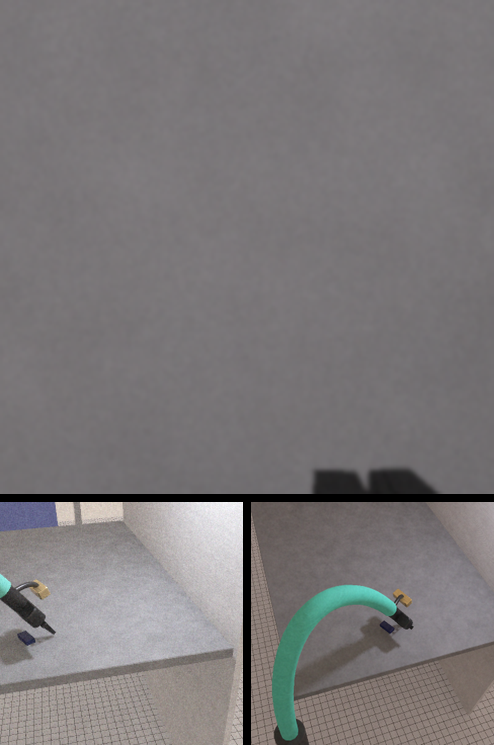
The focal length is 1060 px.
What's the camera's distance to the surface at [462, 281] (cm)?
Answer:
12.8 centimeters.
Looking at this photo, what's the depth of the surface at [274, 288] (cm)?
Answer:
12.5 centimeters.
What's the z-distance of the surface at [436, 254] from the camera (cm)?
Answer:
12.9 centimeters.
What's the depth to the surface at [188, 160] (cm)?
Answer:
12.8 centimeters.
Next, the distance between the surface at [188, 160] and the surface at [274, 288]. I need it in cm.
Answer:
1.9 centimeters.
